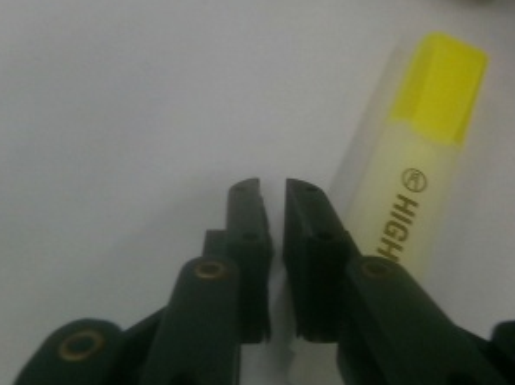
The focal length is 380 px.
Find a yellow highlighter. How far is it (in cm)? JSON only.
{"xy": [404, 181], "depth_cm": 10.8}
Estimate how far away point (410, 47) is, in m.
0.14
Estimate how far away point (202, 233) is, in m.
0.11
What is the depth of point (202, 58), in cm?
13.1
